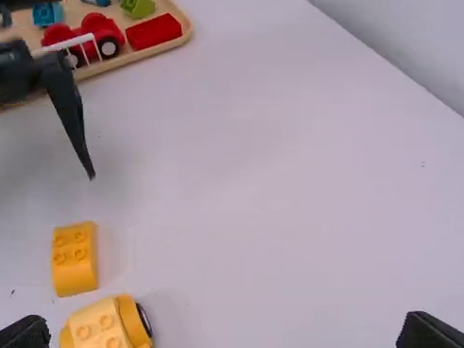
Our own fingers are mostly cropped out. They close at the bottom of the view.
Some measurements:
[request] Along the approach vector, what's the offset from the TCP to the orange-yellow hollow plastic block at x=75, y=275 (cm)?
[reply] 16.3 cm
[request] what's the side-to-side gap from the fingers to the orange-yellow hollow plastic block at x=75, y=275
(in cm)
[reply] left by 11.8 cm
